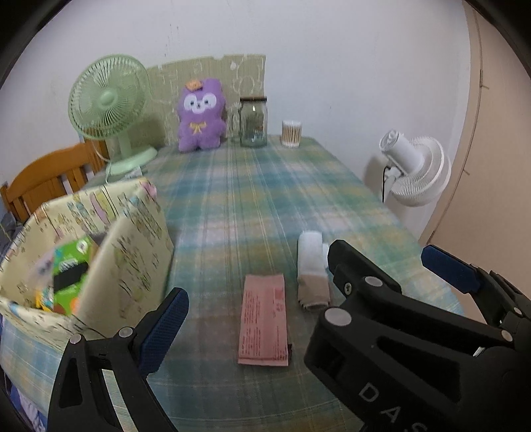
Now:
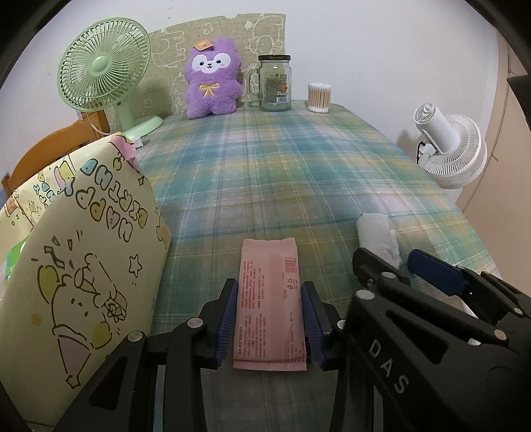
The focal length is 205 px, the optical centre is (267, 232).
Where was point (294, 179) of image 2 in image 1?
[260, 208]
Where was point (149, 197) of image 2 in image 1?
[162, 220]
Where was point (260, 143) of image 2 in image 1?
[237, 179]
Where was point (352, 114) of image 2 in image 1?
[321, 147]
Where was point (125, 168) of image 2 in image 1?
[151, 203]
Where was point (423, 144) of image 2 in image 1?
[388, 168]
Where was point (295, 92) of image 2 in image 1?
[271, 128]
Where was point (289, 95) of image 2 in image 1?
[265, 132]
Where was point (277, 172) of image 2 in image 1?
[248, 204]
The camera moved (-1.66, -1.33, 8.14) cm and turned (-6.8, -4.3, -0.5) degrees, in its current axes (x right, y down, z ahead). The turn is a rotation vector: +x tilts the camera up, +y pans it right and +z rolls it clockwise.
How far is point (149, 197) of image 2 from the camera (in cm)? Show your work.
Match in image 1: (162, 220)
Lens distortion: too large to triangulate
Estimated depth: about 11.8 cm
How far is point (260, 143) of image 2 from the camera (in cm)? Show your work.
Match in image 1: (237, 179)
Lens distortion: too large to triangulate
Estimated depth: about 27.9 cm
